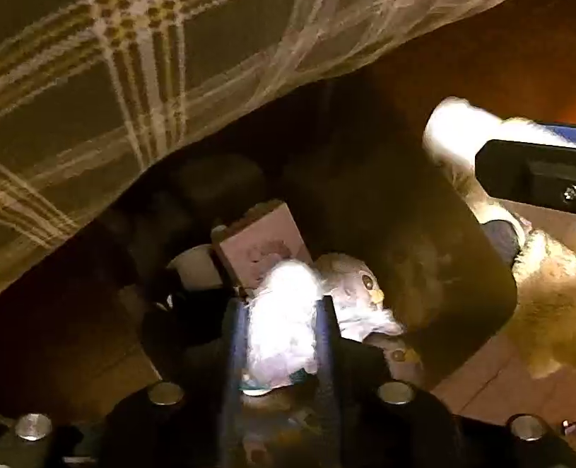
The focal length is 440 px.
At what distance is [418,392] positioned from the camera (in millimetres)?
79

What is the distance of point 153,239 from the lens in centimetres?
39.7

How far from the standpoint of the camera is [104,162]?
0.315 ft

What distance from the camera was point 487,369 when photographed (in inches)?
18.09

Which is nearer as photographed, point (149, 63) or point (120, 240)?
point (149, 63)

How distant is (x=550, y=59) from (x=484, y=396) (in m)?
0.549

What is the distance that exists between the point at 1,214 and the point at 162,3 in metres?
0.063

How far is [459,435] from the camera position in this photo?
6.8 cm

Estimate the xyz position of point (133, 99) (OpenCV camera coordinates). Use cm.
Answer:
(-3.0, -2.6, 7.9)

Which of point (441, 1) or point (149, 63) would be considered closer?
point (149, 63)

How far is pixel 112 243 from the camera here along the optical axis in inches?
15.26

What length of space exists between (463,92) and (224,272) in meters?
0.398

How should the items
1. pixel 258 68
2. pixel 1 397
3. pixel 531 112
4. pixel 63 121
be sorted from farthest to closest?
pixel 531 112 > pixel 1 397 > pixel 258 68 > pixel 63 121

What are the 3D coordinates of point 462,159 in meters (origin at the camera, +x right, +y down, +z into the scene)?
(0.062, -0.026, 0.144)

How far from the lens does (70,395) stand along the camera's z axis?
13.97 inches

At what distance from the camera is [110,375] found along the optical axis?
1.206 ft

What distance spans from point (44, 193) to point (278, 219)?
1.048 ft

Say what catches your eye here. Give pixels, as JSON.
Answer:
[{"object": "dark bin", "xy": [395, 255]}, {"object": "rag wad", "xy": [283, 334]}]
